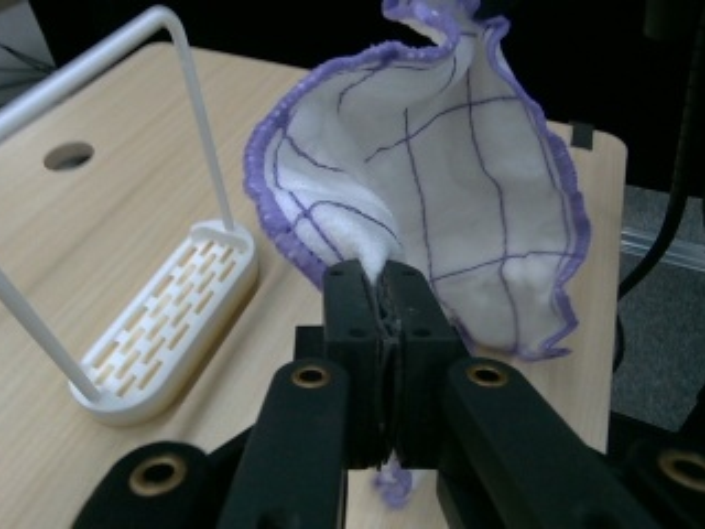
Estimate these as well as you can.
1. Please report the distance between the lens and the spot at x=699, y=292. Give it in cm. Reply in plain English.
The spot at x=699, y=292 sits 128 centimetres from the camera.
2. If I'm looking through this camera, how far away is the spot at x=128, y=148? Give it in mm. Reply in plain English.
The spot at x=128, y=148 is at a depth of 478 millimetres.
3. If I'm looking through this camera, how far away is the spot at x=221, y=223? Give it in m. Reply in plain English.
From the viewpoint of this photo, the spot at x=221, y=223 is 0.37 metres away.
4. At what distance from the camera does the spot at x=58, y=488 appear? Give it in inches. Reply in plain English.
In this image, the depth of the spot at x=58, y=488 is roughly 10 inches.
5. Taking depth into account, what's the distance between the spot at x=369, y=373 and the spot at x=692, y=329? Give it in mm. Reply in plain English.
distance from the spot at x=369, y=373 to the spot at x=692, y=329 is roughly 1402 millimetres
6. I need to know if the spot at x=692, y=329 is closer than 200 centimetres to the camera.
yes
